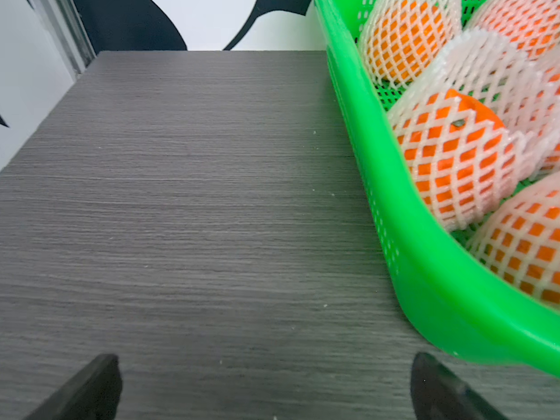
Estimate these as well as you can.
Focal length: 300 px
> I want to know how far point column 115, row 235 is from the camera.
20.0 centimeters
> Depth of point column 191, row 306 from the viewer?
17.1 centimeters
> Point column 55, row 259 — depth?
18.8 centimeters
